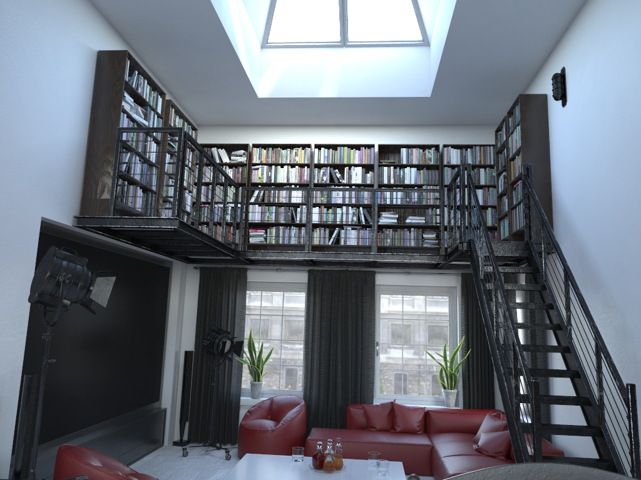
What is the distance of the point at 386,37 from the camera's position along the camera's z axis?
7.18 meters

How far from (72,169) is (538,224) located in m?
4.29

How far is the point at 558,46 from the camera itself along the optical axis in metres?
5.61

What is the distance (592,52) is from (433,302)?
4044mm

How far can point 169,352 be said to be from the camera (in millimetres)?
7532

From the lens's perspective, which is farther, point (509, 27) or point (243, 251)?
point (243, 251)

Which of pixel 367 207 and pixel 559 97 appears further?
pixel 367 207

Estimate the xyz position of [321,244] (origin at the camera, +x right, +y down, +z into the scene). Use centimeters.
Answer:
(1, 37, 759)

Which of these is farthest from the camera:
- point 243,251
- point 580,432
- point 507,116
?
point 243,251

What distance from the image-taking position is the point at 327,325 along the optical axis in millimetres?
7583

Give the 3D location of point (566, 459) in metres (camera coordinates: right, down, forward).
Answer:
(1.61, 1.58, 3.62)

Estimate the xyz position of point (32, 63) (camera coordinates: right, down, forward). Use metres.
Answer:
(-2.23, -1.19, 4.28)

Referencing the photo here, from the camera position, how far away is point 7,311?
4.04 meters

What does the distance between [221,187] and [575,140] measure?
4.68m

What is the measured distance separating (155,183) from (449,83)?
362 centimetres

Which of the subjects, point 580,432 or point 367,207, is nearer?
point 580,432

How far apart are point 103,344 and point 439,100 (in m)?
4.93

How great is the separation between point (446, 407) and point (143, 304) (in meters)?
4.11

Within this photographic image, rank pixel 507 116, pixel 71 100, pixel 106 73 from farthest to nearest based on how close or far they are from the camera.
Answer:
pixel 507 116, pixel 106 73, pixel 71 100

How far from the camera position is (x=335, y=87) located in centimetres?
720

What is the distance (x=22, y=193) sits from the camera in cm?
419

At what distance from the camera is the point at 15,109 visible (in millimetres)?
4088

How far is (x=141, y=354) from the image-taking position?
672 centimetres
